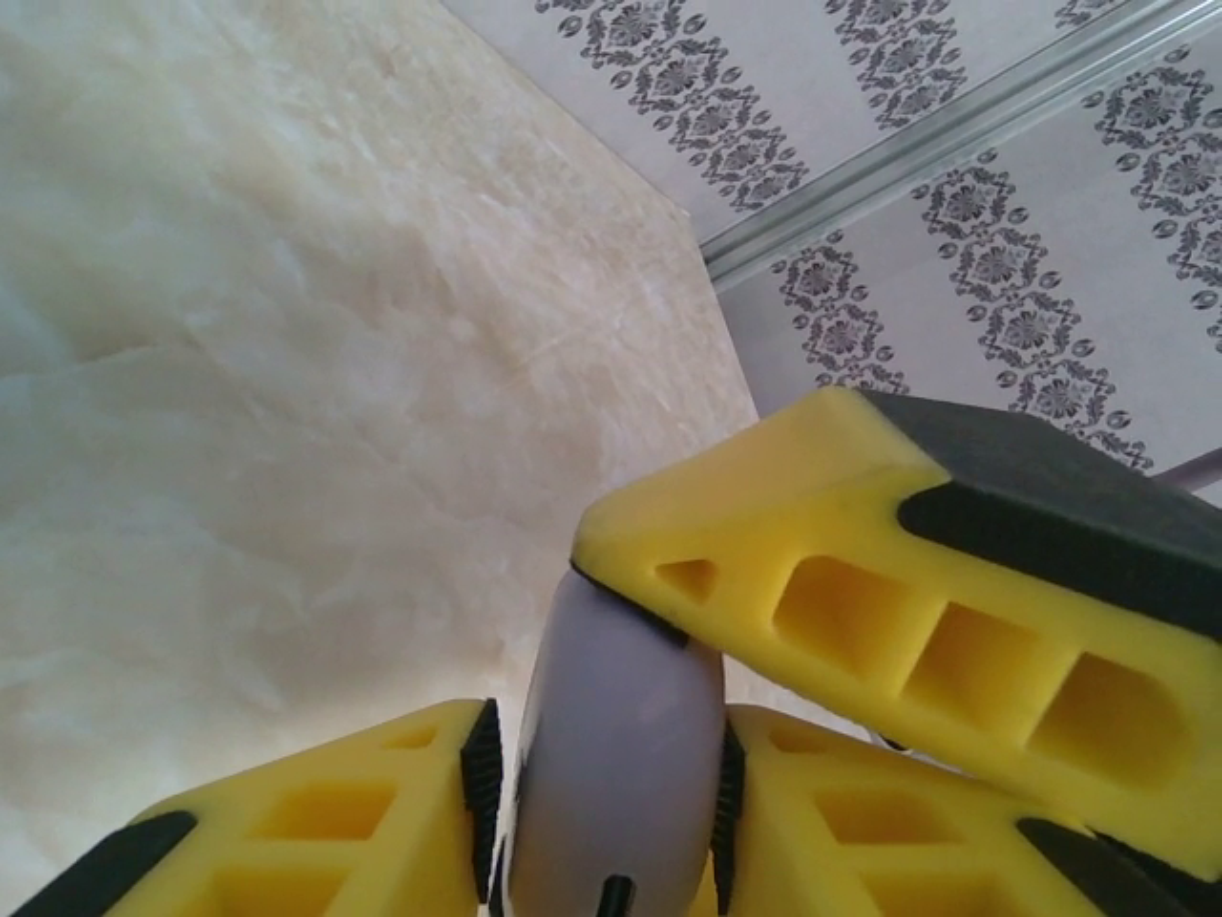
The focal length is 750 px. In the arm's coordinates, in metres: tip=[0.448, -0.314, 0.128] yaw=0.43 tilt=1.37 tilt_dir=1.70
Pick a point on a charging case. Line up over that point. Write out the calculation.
Charging case: at (608, 747)
Spot straight below the gripper: (604, 739)
Error right in the picture: about -0.017 m
Error up in the picture: about -0.010 m
Picture right, in the arm's axes = (cos(yaw), sin(yaw)) = (cos(0.43), sin(0.43)) = (0.909, 0.417)
Picture up, in the arm's axes = (-sin(yaw), cos(yaw)) = (-0.417, 0.909)
Move = error right * picture right + error up * picture up = -0.017 * (0.909, 0.417) + (-0.010) * (-0.417, 0.909) = (-0.011, -0.016) m
Goal = tip + move = (0.448, -0.314) + (-0.011, -0.016) = (0.437, -0.330) m
Length of the move = sqrt((-0.011)^2 + (-0.016)^2) = 0.019 m
Lined up to begin with (within 0.02 m)? 0.019 < 0.02, so yes
